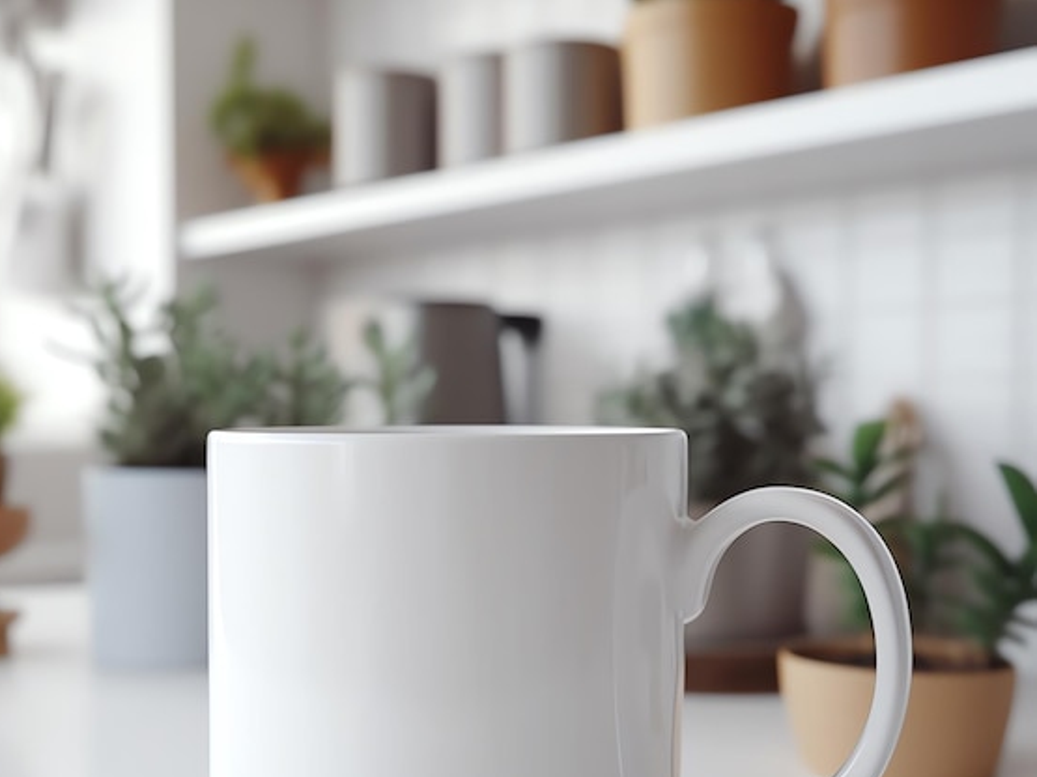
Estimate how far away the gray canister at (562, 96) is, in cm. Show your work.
Endpoints: (503, 96), (621, 96)
Physical size ≈ 9.5 cm
Size in the image = 621 - 503 = 118 px
Focal length ≈ 1400 px
Distance = focal length · physical size / size in the image = 1400 · 9.5 / 118 = 112.7 cm
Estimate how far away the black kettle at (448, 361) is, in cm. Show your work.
Endpoints: (324, 338), (544, 338)
Physical size ≈ 18.4 cm
Size in the image = 544 - 324 = 220 px
Distance = focal length · physical size / size in the image = 1400 · 18.4 / 220 = 117.1 cm
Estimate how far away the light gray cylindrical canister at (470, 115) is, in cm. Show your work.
Endpoints: (469, 52), (470, 163)
Physical size ≈ 9.7 cm
Size in the image = √((470 - 469)² + (163 - 52)²) = 111 px
Distance = focal length · physical size / size in the image = 1400 · 9.7 / 111 = 122.3 cm
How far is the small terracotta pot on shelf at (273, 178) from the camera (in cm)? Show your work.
Endpoints: (231, 165), (328, 151)
Physical size ≈ 10.6 cm
Size in the image = √((328 - 231)² + (165 - 151)²) = 98 px
Distance = focal length · physical size / size in the image = 1400 · 10.6 / 98 = 151.4 cm
